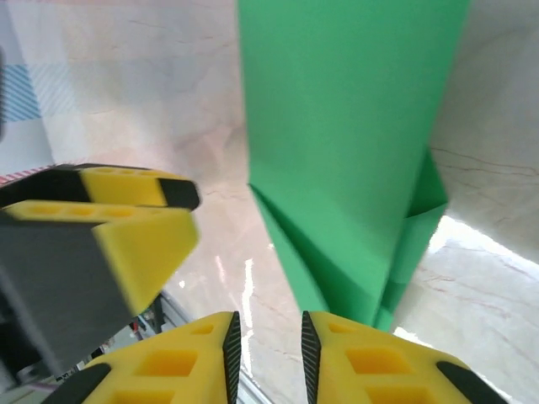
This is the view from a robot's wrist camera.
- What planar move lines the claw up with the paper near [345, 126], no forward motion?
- right: 28 mm, then up: 43 mm
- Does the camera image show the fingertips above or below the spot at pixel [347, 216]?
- below
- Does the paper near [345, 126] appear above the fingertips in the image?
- yes
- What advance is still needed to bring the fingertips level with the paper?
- 56 mm
